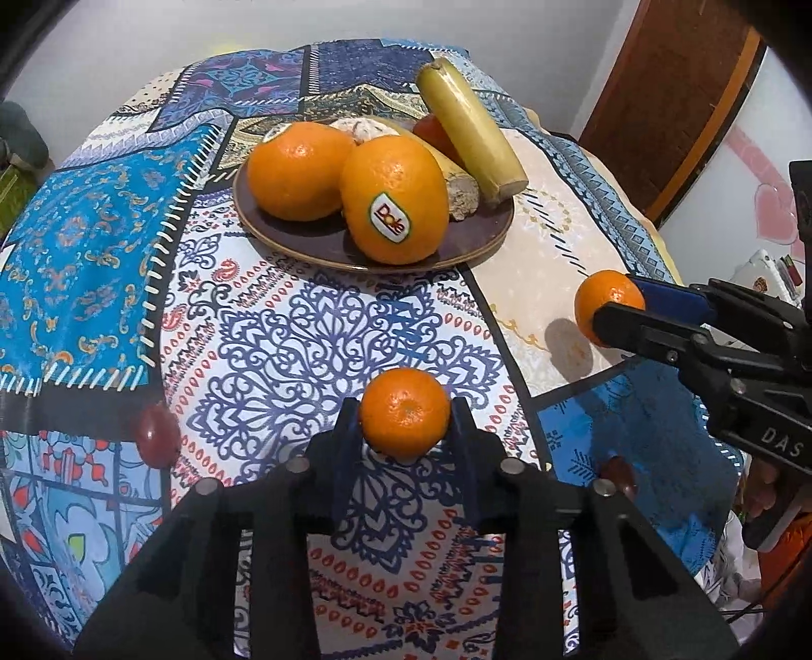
From the viewpoint of this photo, the small mandarin seen at <405, 414> is 0.102 metres away.
The red fruit seen at <434, 135> and the brown plate seen at <325, 244> sit about 0.115 metres from each other.
The z-distance from the camera to the red fruit seen at <434, 135> is 0.191 metres.
The depth of the brown plate seen at <325, 244> is 0.163 metres.
